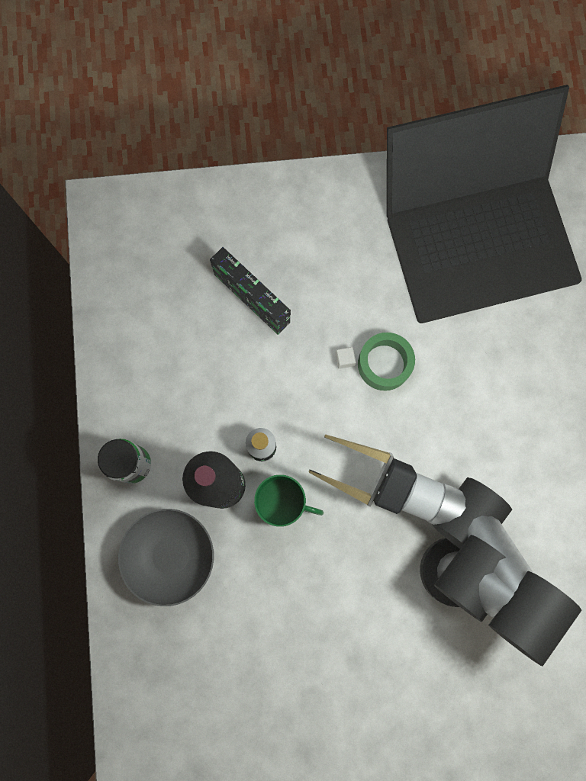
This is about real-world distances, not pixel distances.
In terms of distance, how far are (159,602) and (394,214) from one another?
878 millimetres

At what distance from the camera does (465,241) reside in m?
1.487

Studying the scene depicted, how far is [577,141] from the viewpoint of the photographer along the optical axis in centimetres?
154.1

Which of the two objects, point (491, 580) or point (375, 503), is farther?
point (375, 503)

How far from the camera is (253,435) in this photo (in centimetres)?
131.1

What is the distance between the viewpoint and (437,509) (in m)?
1.252

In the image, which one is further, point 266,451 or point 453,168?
point 453,168

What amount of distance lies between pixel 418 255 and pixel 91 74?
142.8 centimetres

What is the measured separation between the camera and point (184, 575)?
4.518ft

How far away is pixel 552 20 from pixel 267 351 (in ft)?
5.554

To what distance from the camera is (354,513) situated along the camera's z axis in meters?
1.405

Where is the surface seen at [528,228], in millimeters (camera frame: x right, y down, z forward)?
(476, -328, 1493)

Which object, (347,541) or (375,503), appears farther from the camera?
(347,541)

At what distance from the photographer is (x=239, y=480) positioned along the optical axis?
124.9 cm

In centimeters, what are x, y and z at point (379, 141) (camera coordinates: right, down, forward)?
(26.9, -77.5, 229.7)

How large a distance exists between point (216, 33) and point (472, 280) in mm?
1411

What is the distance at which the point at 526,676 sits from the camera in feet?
4.447

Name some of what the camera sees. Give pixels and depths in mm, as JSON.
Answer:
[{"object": "bowl", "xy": [165, 557], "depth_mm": 1384}]
